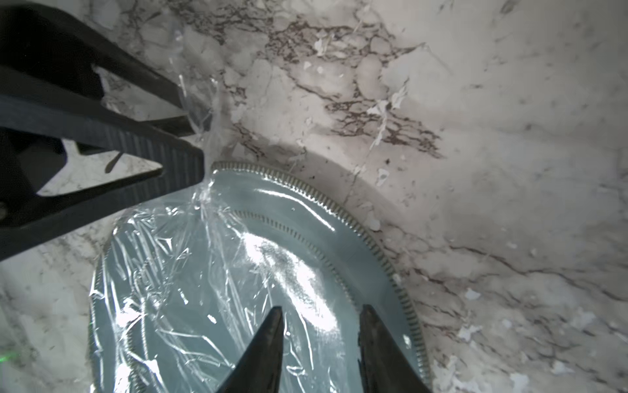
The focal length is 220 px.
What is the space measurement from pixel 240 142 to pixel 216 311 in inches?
4.11

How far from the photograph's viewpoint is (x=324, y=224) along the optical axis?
0.375 feet

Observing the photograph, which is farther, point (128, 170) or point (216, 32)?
point (128, 170)

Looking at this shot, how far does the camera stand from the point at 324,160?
5.24 inches

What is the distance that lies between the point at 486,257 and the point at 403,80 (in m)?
0.099

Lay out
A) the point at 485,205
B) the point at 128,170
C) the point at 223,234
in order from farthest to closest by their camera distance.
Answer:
the point at 128,170 > the point at 223,234 > the point at 485,205

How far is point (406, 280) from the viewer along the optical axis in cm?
12.5

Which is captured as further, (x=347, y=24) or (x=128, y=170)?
(x=128, y=170)

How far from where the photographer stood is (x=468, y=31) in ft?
0.374

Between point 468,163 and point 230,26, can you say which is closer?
point 468,163

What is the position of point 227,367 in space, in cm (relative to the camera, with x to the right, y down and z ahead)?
(-5.7, 10.5, 14.3)

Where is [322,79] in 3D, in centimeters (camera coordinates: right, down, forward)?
(0.4, -6.4, 13.2)

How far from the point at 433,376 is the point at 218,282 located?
0.449 ft

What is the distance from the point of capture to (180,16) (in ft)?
0.502

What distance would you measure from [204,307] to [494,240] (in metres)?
0.176

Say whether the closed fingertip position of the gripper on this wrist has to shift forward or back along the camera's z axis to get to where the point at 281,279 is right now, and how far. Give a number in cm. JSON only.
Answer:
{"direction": "forward", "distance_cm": 3.7}

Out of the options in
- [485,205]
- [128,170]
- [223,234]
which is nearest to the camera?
[485,205]

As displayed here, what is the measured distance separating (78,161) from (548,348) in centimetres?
33.3

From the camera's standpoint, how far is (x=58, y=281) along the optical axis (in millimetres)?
188

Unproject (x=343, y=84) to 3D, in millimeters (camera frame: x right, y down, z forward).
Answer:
(16, -61, 129)

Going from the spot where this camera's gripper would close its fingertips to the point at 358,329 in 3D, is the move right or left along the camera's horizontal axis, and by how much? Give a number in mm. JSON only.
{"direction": "right", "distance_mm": 24}

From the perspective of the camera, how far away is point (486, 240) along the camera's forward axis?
115 millimetres

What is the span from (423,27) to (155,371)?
26.2 cm

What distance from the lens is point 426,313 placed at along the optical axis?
0.123 metres

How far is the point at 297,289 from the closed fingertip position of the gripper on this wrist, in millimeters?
37

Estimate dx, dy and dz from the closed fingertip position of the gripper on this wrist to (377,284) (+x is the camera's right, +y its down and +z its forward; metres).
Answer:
(0.030, -0.010, 0.014)

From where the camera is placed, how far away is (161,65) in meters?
0.159
